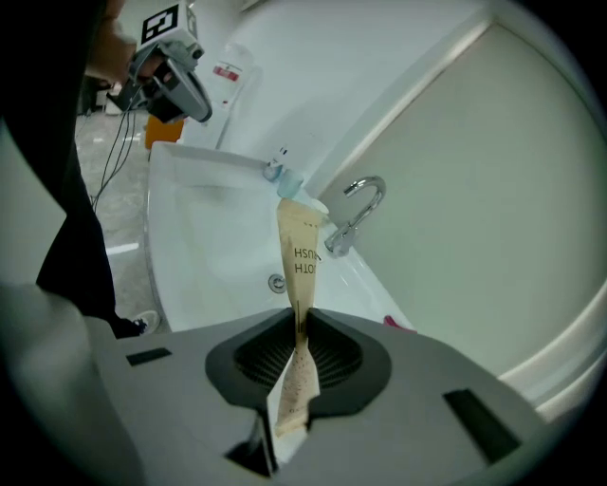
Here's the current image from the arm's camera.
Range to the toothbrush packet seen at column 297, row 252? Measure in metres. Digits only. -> 0.111
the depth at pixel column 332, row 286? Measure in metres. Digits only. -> 0.430
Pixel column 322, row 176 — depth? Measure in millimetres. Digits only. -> 593
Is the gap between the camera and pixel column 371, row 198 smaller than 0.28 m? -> No
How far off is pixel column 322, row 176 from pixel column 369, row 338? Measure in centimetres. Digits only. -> 62.7
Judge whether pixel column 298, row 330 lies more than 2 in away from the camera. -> Yes
